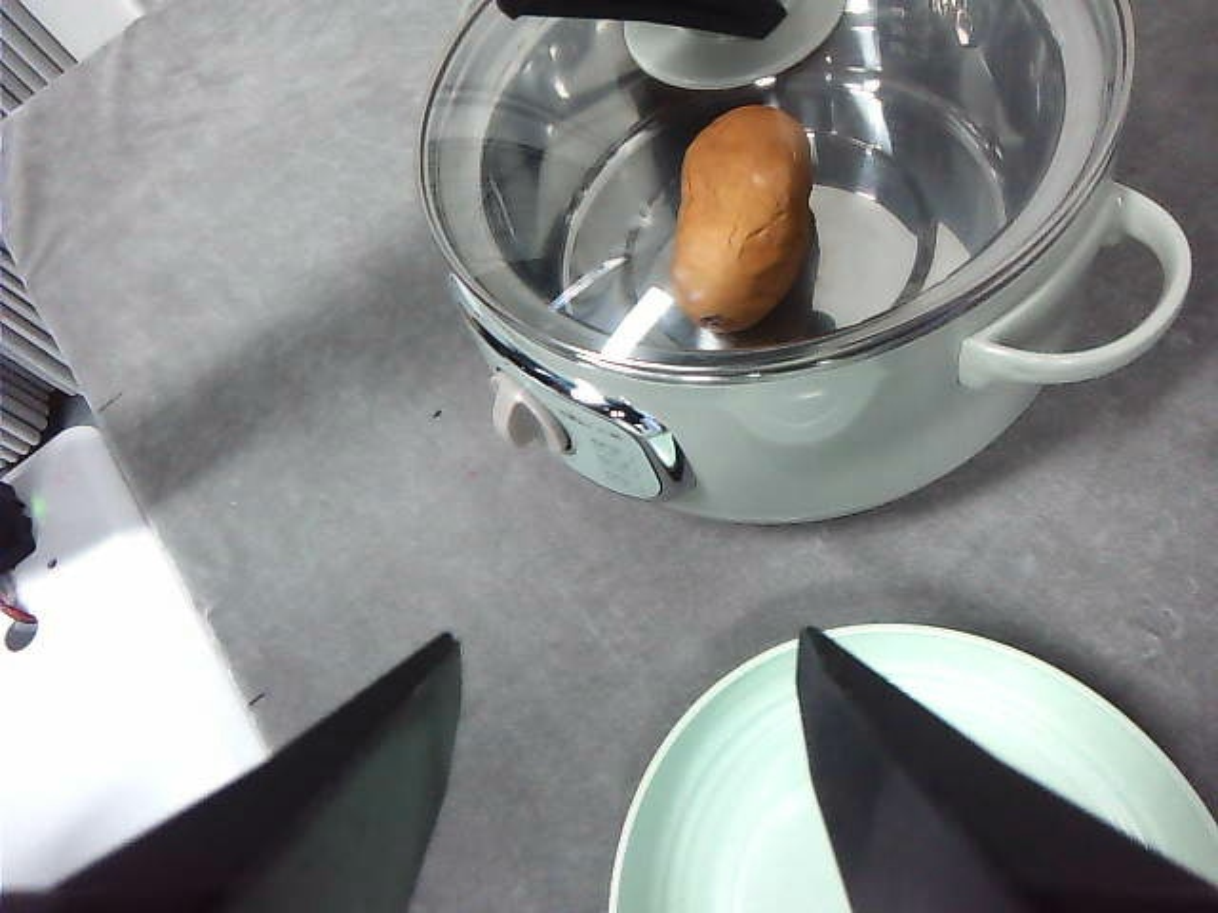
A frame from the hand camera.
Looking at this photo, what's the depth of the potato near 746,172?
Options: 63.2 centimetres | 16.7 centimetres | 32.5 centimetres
32.5 centimetres
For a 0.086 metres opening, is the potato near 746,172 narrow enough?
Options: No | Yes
Yes
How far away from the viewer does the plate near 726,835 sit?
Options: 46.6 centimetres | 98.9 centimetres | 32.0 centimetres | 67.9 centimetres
32.0 centimetres
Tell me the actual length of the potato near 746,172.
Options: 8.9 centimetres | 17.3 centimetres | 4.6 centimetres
8.9 centimetres
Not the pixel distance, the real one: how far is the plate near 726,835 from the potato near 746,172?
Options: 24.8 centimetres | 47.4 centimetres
24.8 centimetres
